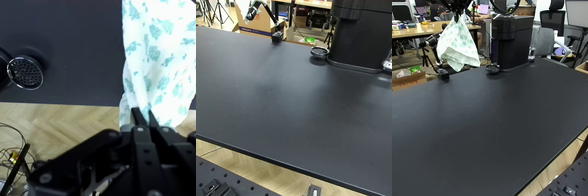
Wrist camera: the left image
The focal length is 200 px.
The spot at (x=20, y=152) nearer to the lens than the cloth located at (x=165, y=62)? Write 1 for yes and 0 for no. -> 0
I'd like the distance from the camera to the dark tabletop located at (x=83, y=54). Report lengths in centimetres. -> The camera is 49.2 cm from the dark tabletop located at (x=83, y=54).
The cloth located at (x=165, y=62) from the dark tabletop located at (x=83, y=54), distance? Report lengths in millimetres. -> About 349 mm, straight-line.
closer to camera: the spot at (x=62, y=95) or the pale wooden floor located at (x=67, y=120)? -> The spot at (x=62, y=95) is nearer the lens.
